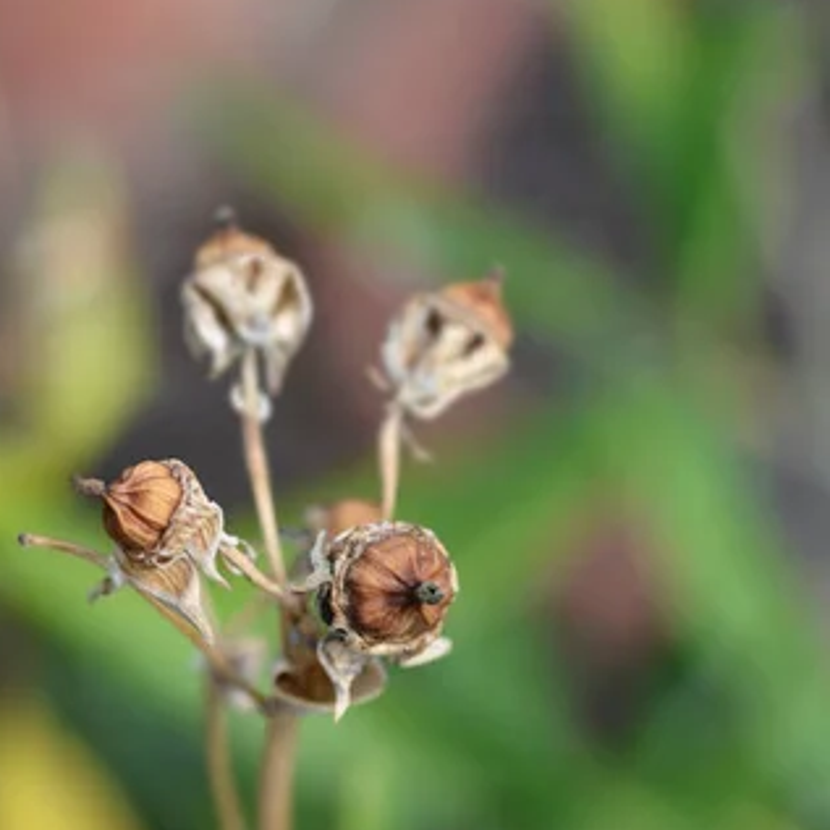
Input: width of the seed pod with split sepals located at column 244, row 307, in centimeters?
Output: Roughly 0.7 cm.
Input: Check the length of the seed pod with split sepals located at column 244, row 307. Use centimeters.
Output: 1.0 cm end to end.
